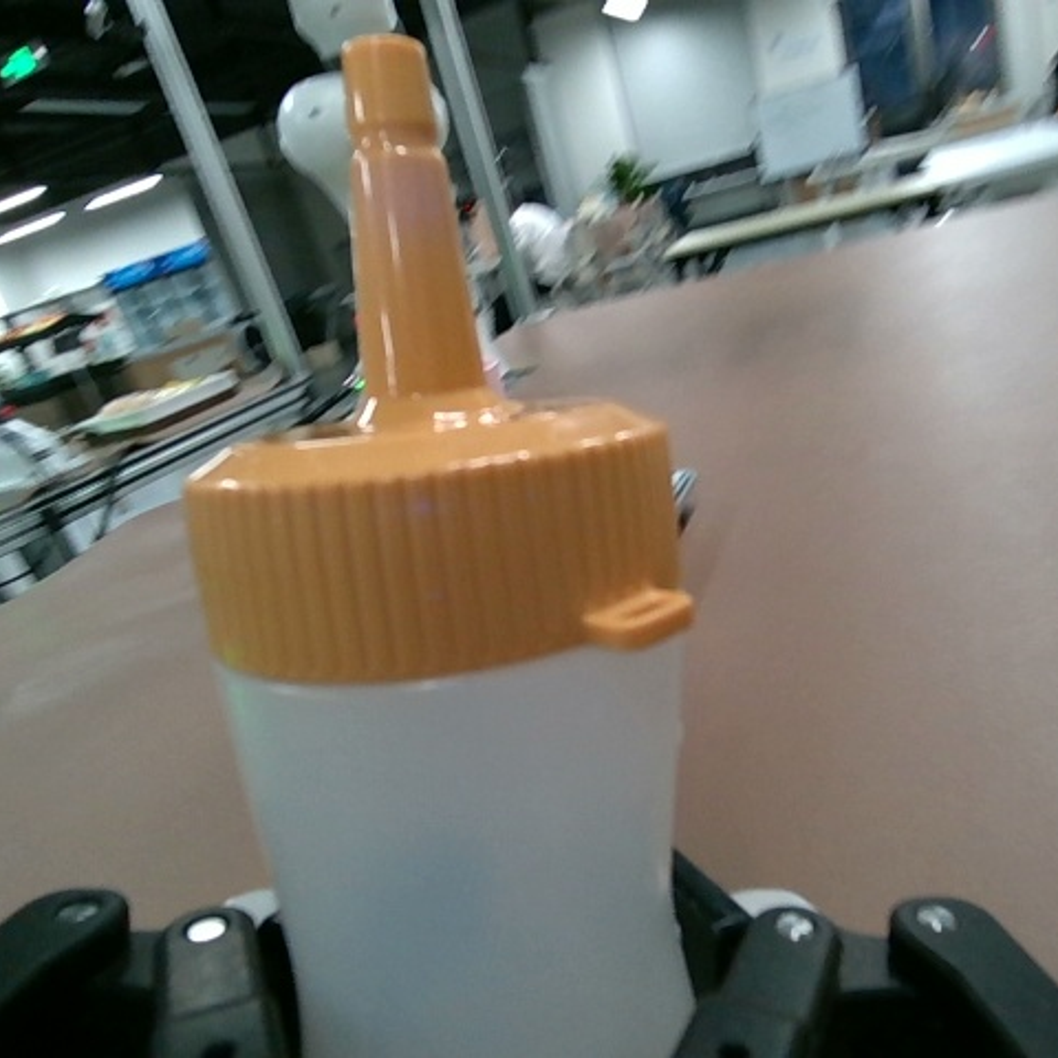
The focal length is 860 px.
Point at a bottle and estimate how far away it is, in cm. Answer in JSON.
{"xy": [448, 611], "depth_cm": 7.6}
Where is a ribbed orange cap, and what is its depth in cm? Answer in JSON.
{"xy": [461, 530], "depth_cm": 7.6}
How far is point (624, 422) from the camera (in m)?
0.087
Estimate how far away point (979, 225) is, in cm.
133.0
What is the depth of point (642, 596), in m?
0.085
